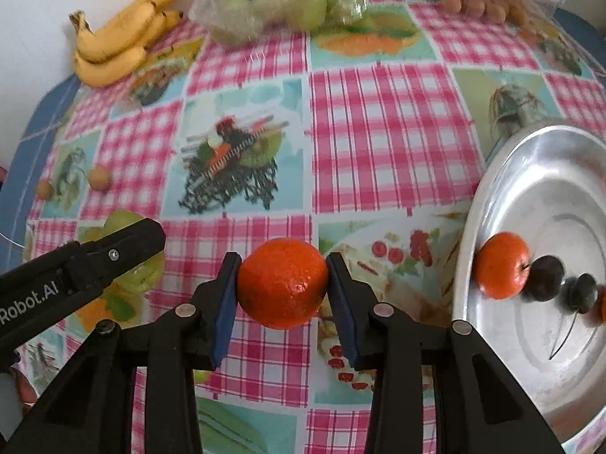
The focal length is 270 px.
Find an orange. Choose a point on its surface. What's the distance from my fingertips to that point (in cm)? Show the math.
Where the fingertips would meet: pixel (282, 264), depth ≈ 12.9 cm
Orange: pixel (282, 280), depth ≈ 9.8 cm
Forward = object depth - fingertip depth = 9.8 - 12.9 = -3.1 cm
Right of the fingertips ≈ 0.0 cm
Down from the fingertips ≈ -0.3 cm
Distance = sqrt(forward^2 + right^2 + down^2) = sqrt((-3.1)^2 + 0.0^2 + (-0.3)^2) = 3.1 cm
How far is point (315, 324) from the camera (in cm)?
14.4
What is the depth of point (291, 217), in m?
0.174
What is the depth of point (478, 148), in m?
0.154
